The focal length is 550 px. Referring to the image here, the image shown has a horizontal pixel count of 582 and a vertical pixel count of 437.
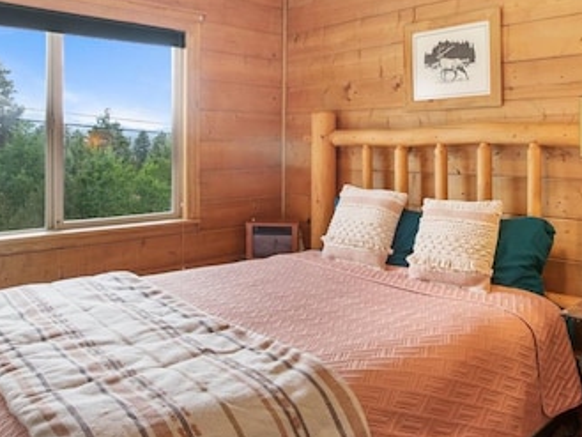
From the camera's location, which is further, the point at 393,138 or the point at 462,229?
the point at 393,138

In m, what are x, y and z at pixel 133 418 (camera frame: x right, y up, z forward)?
(-0.33, -0.42, 1.24)

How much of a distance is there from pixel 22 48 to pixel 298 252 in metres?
1.90

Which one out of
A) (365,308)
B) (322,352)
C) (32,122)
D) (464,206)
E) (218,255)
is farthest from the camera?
(218,255)

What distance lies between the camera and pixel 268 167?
3.88 meters

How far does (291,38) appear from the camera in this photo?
12.5ft

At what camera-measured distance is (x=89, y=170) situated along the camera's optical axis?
323 cm

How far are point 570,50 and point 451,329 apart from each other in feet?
4.86

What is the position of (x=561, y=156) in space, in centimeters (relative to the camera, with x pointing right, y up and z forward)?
(127, 29, 245)

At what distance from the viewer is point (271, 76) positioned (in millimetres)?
3832

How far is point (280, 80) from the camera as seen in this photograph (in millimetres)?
3879

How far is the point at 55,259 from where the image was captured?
3.05 m

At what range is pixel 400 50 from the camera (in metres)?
3.13

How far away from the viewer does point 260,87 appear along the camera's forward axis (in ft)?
12.4

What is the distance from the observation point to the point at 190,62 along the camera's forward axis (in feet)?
11.2

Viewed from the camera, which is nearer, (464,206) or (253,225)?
(464,206)

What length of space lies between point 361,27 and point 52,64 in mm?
1806

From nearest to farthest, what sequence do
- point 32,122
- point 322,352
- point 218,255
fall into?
point 322,352
point 32,122
point 218,255

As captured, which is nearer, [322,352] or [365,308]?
[322,352]

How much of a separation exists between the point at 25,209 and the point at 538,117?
2.68 meters

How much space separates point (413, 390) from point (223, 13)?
281cm

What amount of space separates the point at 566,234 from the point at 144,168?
2.43 metres

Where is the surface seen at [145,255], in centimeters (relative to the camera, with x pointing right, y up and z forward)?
(-85, -21, 335)
